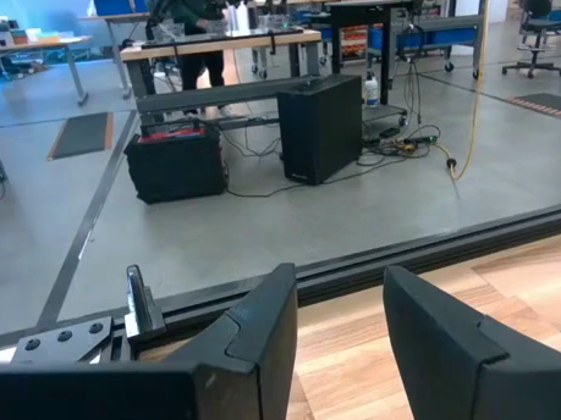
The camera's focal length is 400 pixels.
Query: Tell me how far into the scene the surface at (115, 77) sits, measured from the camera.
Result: Roughly 570.7 centimeters.
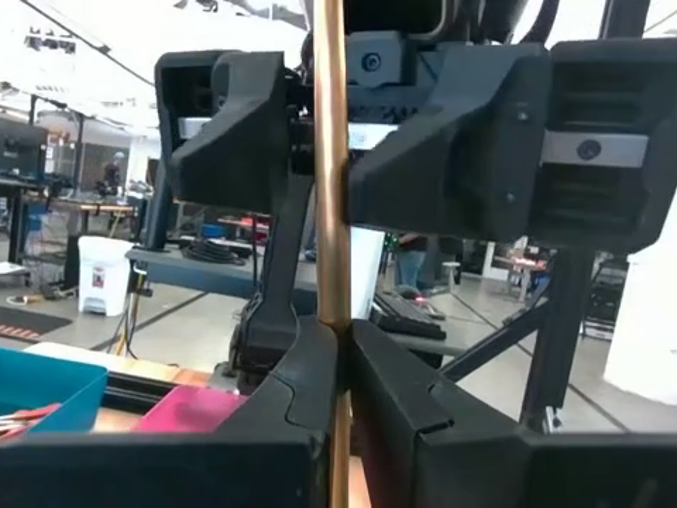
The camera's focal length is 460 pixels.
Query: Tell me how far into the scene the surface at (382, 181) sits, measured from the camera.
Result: Roughly 10.2 centimeters.
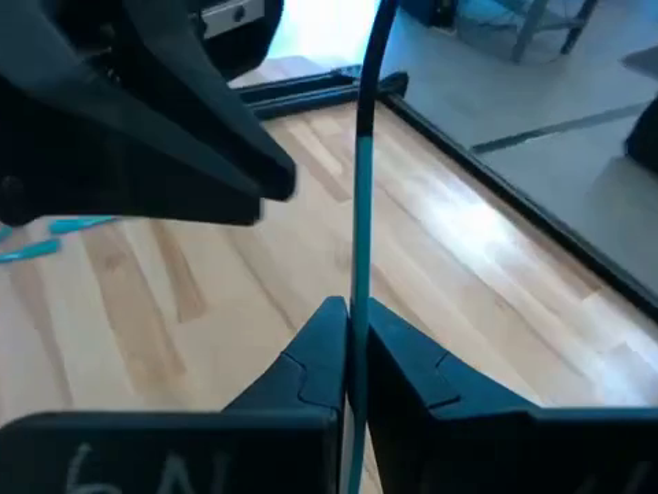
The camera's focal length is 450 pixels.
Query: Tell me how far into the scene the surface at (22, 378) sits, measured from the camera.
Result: Roughly 35.2 centimeters.
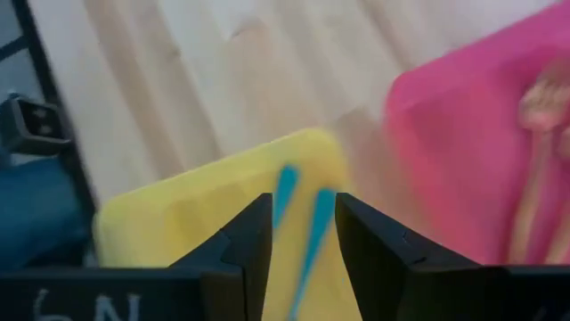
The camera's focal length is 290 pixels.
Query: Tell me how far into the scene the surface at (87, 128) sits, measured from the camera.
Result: Roughly 30.3 centimeters.
